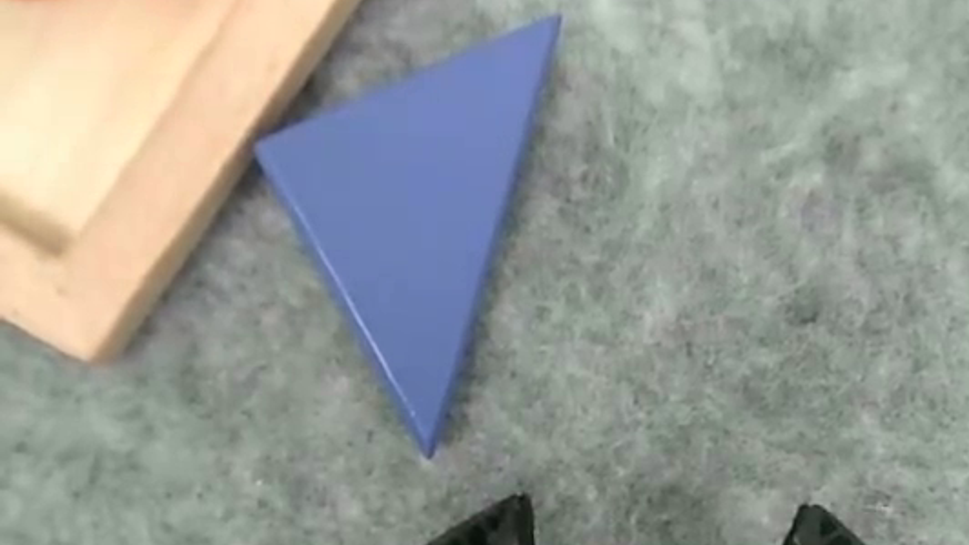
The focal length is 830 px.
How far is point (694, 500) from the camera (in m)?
0.135
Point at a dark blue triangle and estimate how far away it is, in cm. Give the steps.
Pixel: (394, 185)
Edges: (263, 168), (495, 236)
Size in pixels = √((495 − 263)² + (236 − 168)²) = 242 px
True size ≈ 3.2 cm
Depth = focal length × true size ÷ size in pixels = 830 × 3.2 ÷ 242 = 11.0 cm
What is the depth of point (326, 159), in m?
0.110
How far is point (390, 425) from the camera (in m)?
0.124
